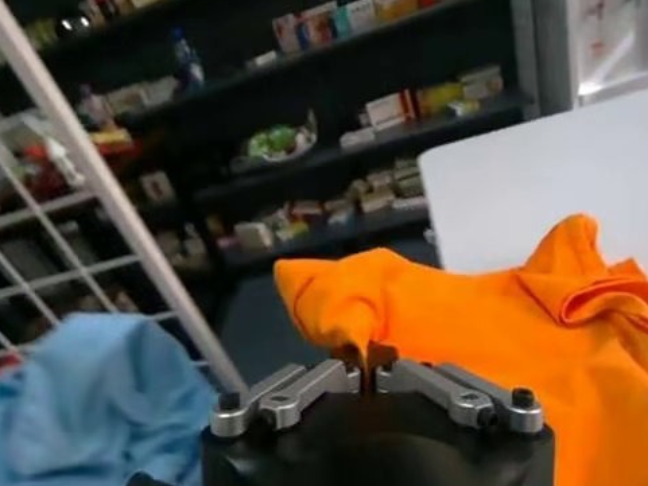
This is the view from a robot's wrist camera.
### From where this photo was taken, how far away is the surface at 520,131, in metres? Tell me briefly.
From where the picture was taken, the surface at 520,131 is about 0.576 metres away.

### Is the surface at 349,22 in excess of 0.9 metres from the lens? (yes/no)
yes

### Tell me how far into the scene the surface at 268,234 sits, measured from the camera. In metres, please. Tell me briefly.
The camera is separated from the surface at 268,234 by 2.040 metres.

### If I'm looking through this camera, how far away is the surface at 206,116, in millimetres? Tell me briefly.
The surface at 206,116 lies at roughly 1933 millimetres from the camera.

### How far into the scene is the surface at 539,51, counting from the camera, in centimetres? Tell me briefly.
Relative to the camera, the surface at 539,51 sits at a depth of 152.8 centimetres.

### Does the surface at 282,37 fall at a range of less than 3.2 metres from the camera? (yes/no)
yes

